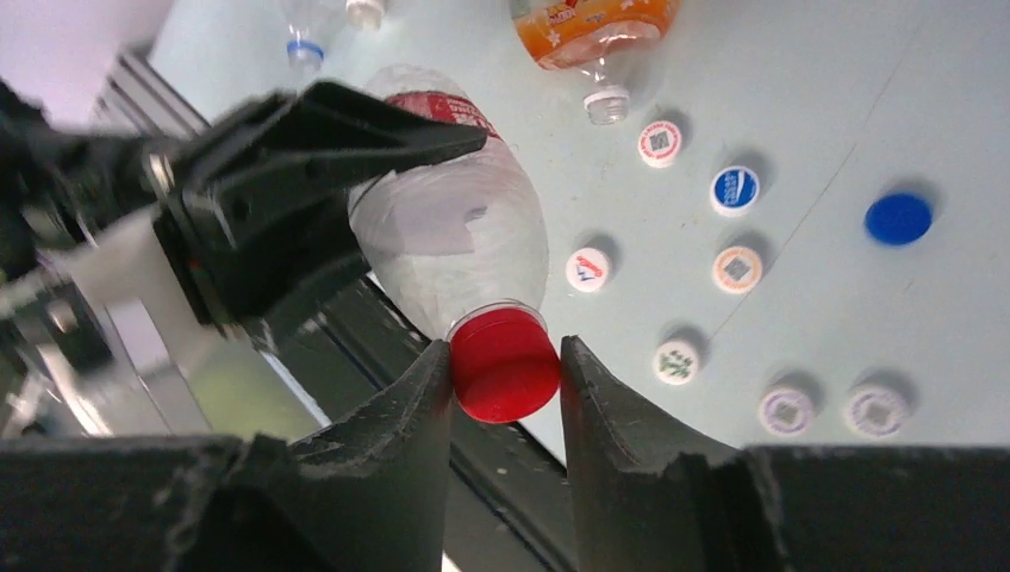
If a scanner moves across this frame right to left, which of the blue cap at 899,215 or the small round red plastic cap at 503,356 gets scanned earlier?

the blue cap

Should I tell a person facing the camera to turn to their right from the blue cap at 899,215 to find the bottle at 447,219?

yes

If the small round red plastic cap at 503,356 were moved to exactly where the blue cap at 899,215 is, would it look bigger in the photo?

no

In OpenGL-style texture coordinates with v = 0 at the bottom of the image, which has the smaller v, the small round red plastic cap at 503,356 or the blue cap at 899,215?

the small round red plastic cap

Which of the blue cap at 899,215 or the small round red plastic cap at 503,356 sits with a smaller gap to the image's upper border?

the blue cap

